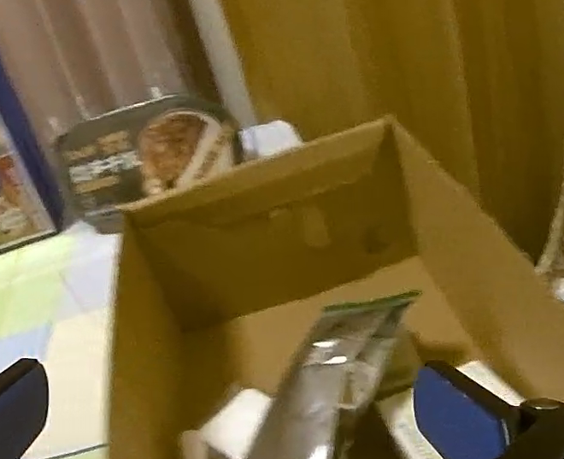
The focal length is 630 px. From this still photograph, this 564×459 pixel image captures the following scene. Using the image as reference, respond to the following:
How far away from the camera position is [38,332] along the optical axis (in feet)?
1.896

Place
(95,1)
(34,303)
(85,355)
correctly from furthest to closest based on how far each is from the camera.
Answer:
(95,1), (34,303), (85,355)

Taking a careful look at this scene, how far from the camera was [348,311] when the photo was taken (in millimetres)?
393

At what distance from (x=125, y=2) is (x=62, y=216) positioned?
0.874 metres

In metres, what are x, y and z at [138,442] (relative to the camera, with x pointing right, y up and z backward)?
(-0.073, -0.111, -0.315)

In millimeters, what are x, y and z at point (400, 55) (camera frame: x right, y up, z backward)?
(160, 230, -824)

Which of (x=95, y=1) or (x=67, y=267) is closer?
(x=67, y=267)

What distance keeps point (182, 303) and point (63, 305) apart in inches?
6.69

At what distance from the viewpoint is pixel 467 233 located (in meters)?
0.374

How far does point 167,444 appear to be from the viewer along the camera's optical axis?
0.358 metres

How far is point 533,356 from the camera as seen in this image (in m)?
0.319

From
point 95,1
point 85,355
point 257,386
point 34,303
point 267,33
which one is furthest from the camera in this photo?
point 95,1

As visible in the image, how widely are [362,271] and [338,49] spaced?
1.263 ft

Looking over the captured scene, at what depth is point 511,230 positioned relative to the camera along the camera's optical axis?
102.2 cm

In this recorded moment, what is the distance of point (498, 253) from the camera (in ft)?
1.093

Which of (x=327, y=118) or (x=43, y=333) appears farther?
(x=327, y=118)

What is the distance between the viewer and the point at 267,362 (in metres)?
0.474

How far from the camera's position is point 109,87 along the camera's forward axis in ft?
5.146

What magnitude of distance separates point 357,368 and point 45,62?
1.409m

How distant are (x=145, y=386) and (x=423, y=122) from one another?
2.093ft

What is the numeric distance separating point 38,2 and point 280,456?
4.668 ft

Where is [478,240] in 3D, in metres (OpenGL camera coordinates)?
(0.114, -0.007, -0.361)

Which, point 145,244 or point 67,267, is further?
point 67,267
